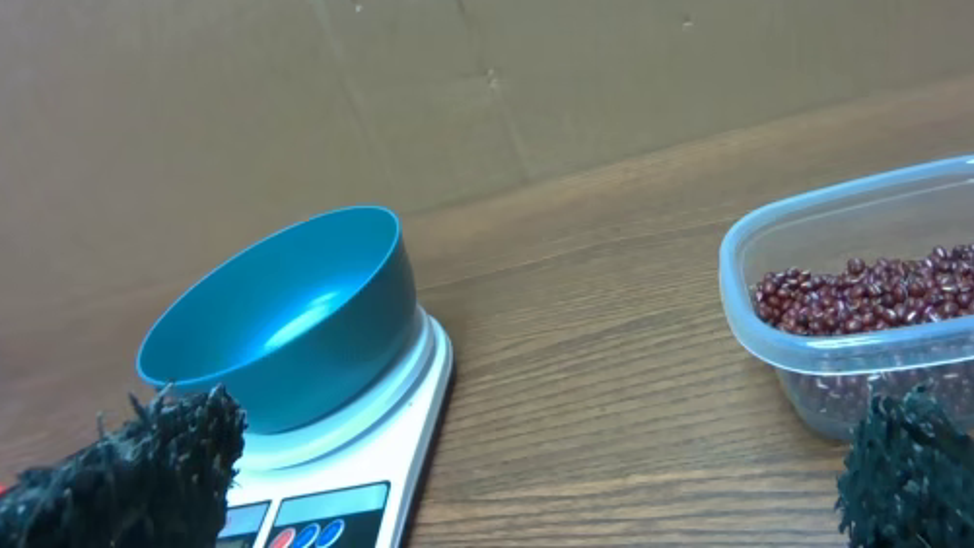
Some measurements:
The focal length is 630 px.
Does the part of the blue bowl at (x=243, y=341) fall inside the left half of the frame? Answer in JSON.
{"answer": "yes"}
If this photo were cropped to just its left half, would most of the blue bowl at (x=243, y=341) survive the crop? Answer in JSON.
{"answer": "yes"}
